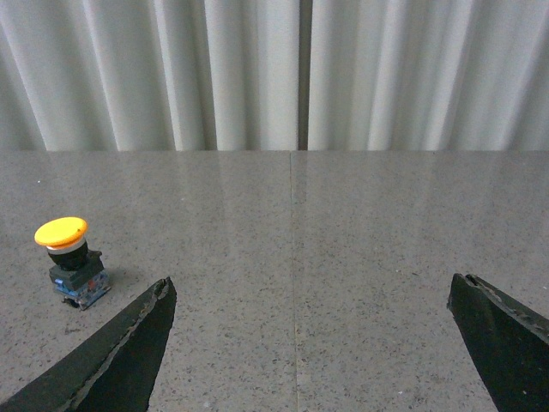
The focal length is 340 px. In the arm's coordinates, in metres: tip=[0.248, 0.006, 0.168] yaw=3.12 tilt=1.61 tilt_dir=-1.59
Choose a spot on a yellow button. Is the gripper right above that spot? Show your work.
Yellow button: pixel (71, 257)
Going straight down, the gripper lands: below the image
Error right in the image ≈ -0.177 m
Error up in the image ≈ 0.149 m
Image right, in the arm's axes = (cos(yaw), sin(yaw)) = (cos(3.12), sin(3.12)) = (-1.000, 0.022)
Image up, in the arm's axes = (-sin(yaw), cos(yaw)) = (-0.022, -1.000)
Move = error right × image right + error up × image up = -0.177 × (-1.000, 0.022) + 0.149 × (-0.022, -1.000) = (0.174, -0.153) m
Goal = tip + move = (0.248, 0.006) + (0.174, -0.153) = (0.422, -0.147) m
Length of the move = √(0.174² + (-0.153)²) = 0.232 m
Lined up (within 0.02 m)? 0.232 ≥ 0.02, so no
